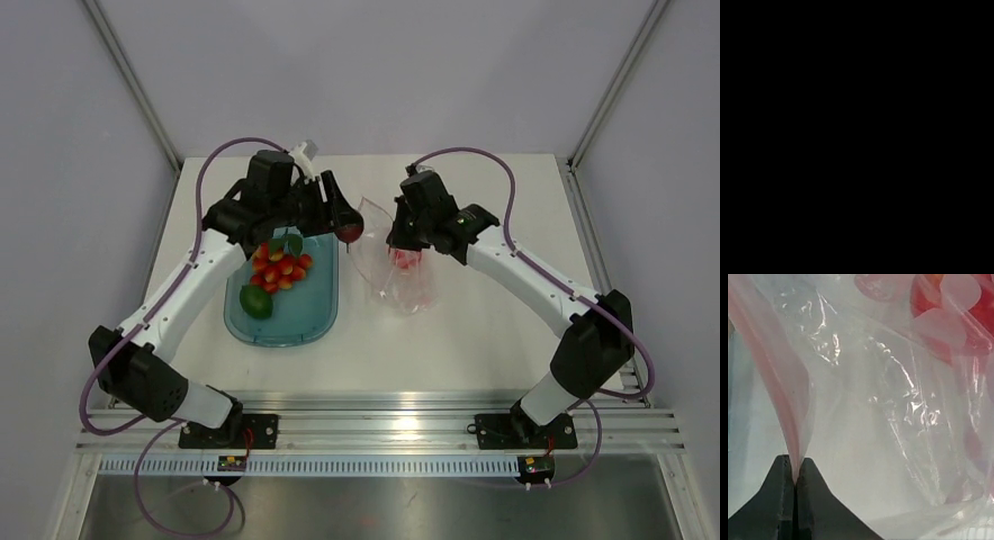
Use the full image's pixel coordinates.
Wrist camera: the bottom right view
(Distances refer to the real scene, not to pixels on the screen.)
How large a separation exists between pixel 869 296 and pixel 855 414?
90 millimetres

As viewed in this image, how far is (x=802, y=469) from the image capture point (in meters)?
0.13

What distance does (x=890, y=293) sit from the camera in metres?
0.32

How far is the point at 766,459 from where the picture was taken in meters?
0.37

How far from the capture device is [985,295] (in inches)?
11.92

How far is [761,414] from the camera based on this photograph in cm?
36.4

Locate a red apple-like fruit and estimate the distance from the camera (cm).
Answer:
(980, 284), 30.3 cm

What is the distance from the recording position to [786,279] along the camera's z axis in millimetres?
342

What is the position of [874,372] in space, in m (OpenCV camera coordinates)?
(0.009, -0.026, 0.337)

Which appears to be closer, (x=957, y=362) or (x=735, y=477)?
(x=957, y=362)

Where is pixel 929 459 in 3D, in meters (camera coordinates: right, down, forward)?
(0.050, 0.039, 0.333)

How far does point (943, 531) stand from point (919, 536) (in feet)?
0.06

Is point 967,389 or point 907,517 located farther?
point 907,517

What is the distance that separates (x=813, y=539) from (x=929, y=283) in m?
0.27

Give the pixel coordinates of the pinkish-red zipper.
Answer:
(775, 377)

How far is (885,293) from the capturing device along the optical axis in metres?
0.33

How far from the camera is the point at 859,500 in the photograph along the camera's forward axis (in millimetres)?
352

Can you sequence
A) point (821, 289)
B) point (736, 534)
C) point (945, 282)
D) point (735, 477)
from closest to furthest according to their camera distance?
point (736, 534)
point (945, 282)
point (821, 289)
point (735, 477)

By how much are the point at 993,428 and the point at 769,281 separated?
202 millimetres
